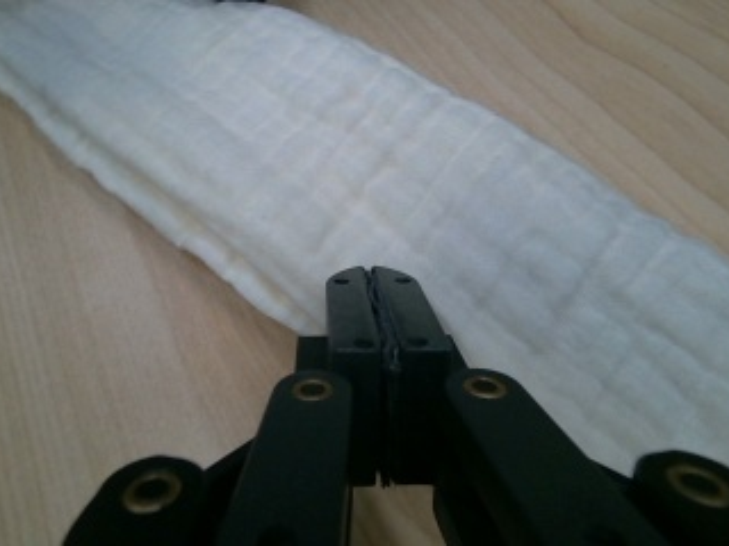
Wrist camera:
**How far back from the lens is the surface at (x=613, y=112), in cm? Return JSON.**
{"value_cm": 14.3}

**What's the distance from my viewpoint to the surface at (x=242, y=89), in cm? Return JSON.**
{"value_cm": 13.6}

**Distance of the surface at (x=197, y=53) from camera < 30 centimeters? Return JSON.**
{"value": true}

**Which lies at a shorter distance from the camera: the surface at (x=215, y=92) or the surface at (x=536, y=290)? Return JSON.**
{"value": "surface at (x=536, y=290)"}

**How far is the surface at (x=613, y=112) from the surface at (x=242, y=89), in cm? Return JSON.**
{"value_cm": 10.4}

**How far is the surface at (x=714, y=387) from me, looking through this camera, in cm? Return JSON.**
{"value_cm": 9.2}

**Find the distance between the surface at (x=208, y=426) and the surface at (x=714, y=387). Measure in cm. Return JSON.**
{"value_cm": 10.0}

